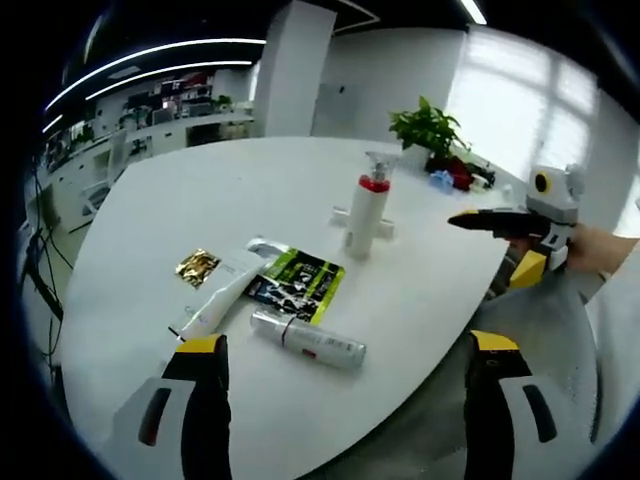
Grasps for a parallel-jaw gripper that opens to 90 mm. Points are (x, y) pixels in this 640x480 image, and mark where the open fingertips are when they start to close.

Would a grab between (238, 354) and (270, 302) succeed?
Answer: No

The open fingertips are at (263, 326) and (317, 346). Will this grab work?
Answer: No

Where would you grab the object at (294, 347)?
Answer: [[296, 374], [313, 314]]

